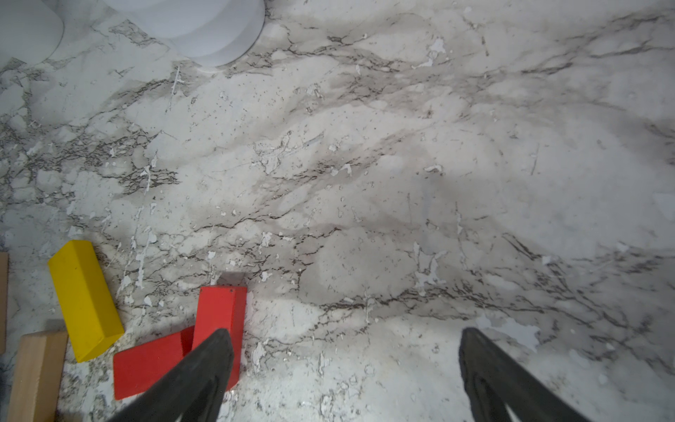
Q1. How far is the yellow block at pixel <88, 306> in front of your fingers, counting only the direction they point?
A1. 70 millimetres from the fingertips.

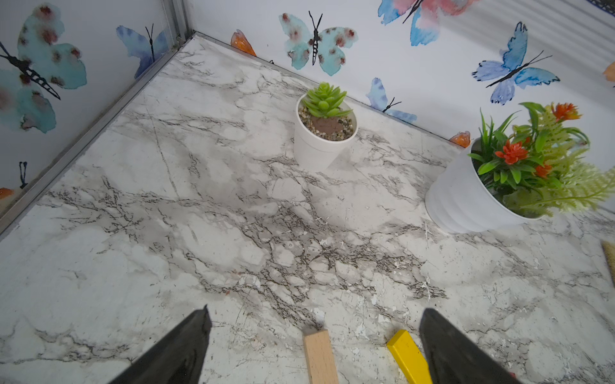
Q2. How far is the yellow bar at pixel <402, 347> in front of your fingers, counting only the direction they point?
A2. 98 millimetres from the fingertips.

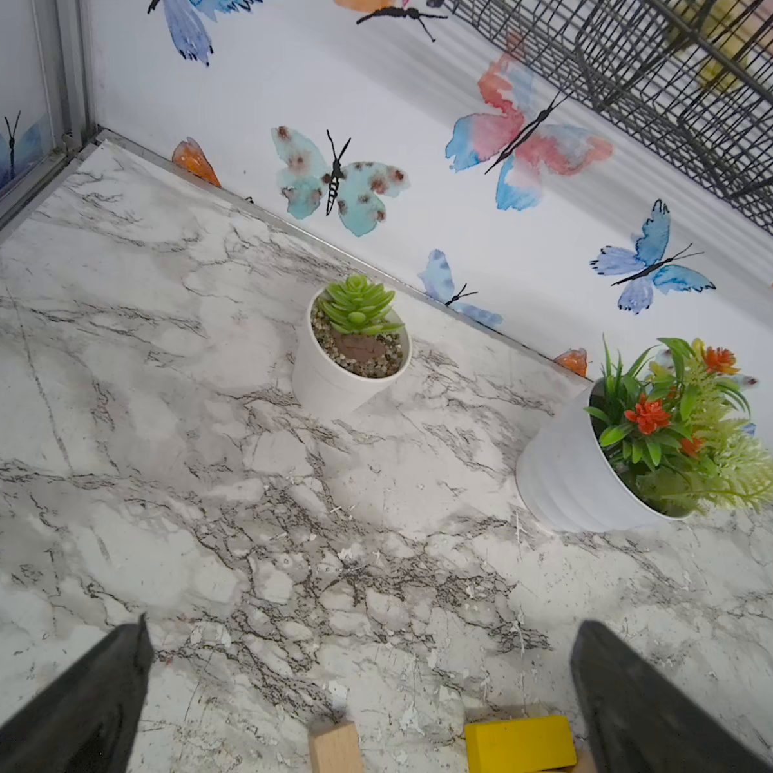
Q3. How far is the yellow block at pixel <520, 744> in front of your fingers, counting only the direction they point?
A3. 115 millimetres from the fingertips.

